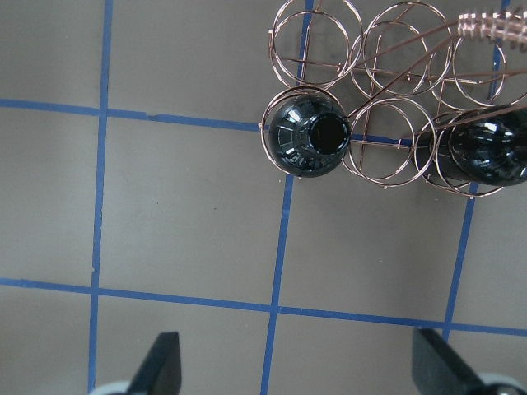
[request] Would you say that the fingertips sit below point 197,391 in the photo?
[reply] No.
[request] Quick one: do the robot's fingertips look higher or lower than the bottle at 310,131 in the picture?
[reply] In the picture, the robot's fingertips appear lower than the bottle at 310,131.
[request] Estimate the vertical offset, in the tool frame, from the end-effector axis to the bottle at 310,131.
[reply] The gripper should go 9.2 cm up.
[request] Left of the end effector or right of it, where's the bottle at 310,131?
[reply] Hmm, right.
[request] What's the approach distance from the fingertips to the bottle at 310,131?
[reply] It's 8.2 cm.
